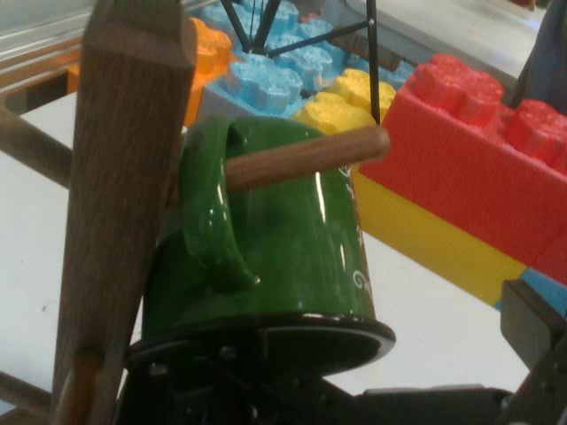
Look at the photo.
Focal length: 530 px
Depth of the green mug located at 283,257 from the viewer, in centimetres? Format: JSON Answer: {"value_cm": 16.1}
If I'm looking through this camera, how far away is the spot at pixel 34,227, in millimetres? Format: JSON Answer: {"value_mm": 465}
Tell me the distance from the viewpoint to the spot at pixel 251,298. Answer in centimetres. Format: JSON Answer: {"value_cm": 15.3}
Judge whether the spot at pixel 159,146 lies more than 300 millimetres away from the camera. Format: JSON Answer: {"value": false}
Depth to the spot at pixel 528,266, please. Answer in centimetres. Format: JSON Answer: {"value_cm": 83.1}
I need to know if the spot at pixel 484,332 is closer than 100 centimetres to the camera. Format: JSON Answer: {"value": true}
